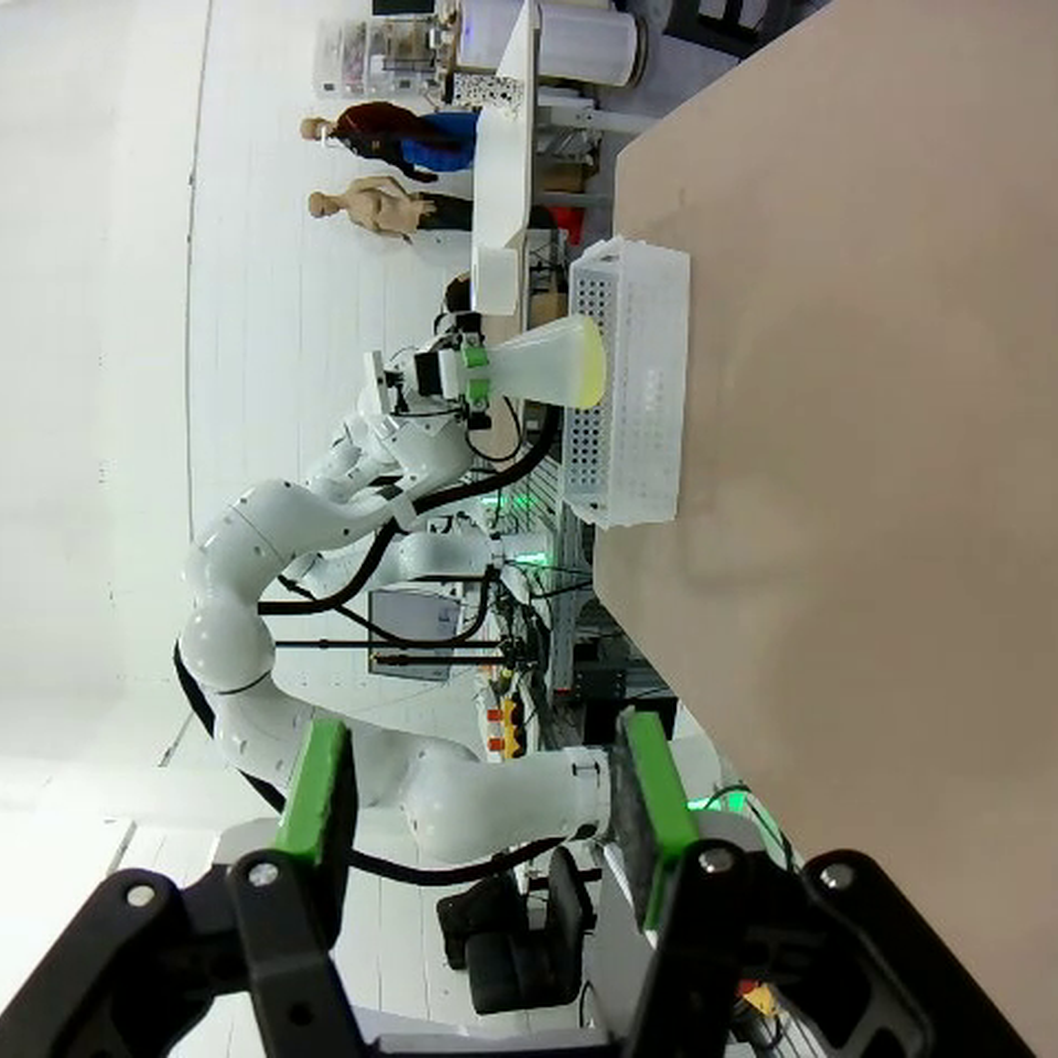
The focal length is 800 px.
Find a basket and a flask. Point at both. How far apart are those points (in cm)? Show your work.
Basket: at (633, 386), depth ~ 75.4 cm
Flask: at (545, 364), depth ~ 82.4 cm
Difference in the image plane ~ 8.6 cm
Depth difference = 82.4 - 75.4 = 7.0 cm
Total distance = sqrt(difference in the image plane**2 + depth difference**2) = sqrt(8.6**2 + 7.0**2) = 11.1 cm
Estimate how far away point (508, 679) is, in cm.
237.8
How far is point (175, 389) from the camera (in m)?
3.87
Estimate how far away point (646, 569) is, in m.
0.87
